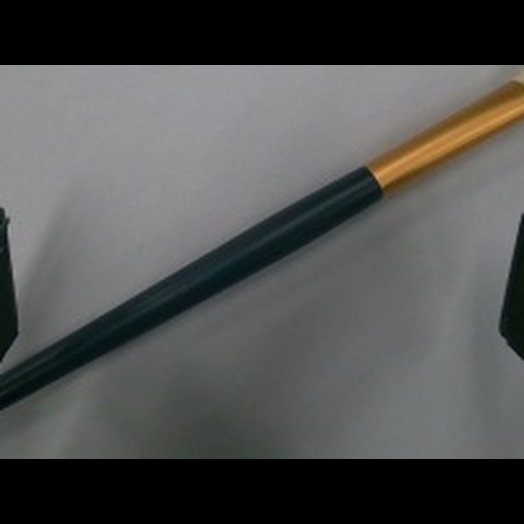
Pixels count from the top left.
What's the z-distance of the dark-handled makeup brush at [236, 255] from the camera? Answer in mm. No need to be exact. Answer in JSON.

{"estimate_mm": 108}

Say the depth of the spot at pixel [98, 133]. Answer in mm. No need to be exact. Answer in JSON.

{"estimate_mm": 111}

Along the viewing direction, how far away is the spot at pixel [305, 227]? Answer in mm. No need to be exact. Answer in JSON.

{"estimate_mm": 109}

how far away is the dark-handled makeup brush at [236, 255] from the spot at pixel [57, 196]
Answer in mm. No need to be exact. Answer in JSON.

{"estimate_mm": 39}

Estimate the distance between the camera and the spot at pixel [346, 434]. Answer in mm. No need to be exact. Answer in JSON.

{"estimate_mm": 116}

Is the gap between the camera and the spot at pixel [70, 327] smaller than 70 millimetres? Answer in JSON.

{"estimate": false}

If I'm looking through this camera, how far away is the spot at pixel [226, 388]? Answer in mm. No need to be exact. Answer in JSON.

{"estimate_mm": 114}

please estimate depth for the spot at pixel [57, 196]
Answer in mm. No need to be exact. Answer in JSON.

{"estimate_mm": 111}

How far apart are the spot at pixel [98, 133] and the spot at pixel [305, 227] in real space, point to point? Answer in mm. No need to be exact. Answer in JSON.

{"estimate_mm": 47}

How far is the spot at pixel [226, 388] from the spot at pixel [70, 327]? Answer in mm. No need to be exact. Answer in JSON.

{"estimate_mm": 34}

